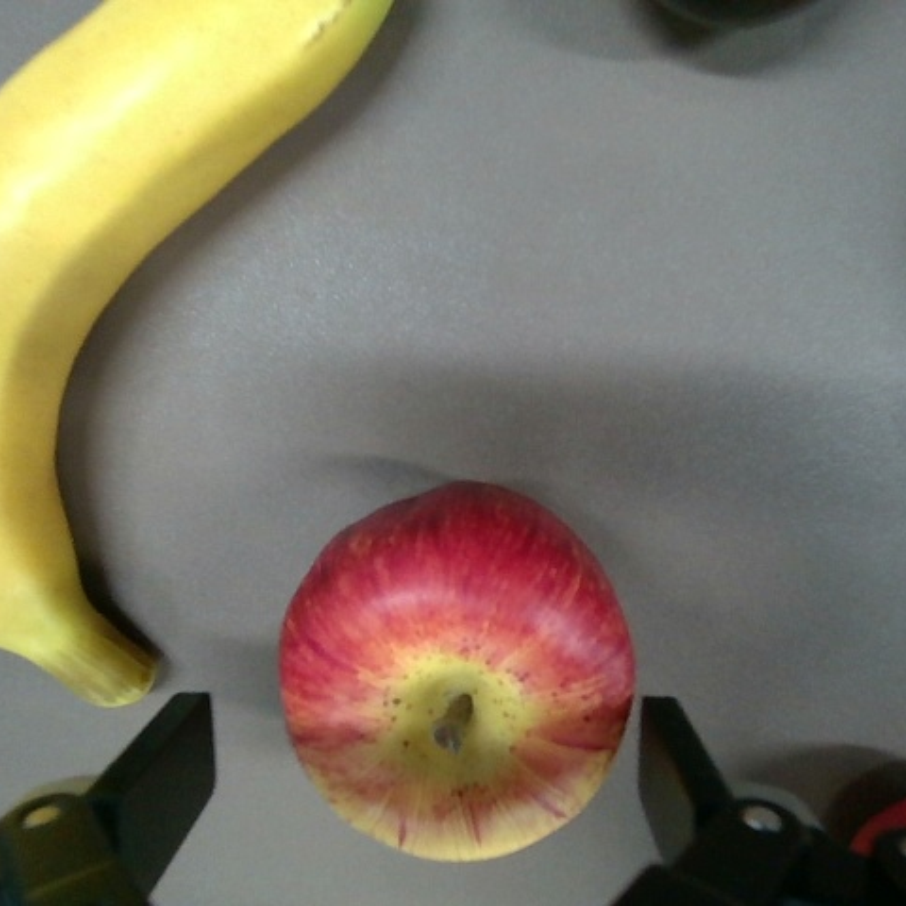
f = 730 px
From the end effector fingertips to the curved yellow banana seen at (42, 321) it is 0.123m.
My fingers reach the small round red-and-yellow streaked apple seen at (457, 669) once I move 0.008m to the right, 0.029m up and 0.033m back.
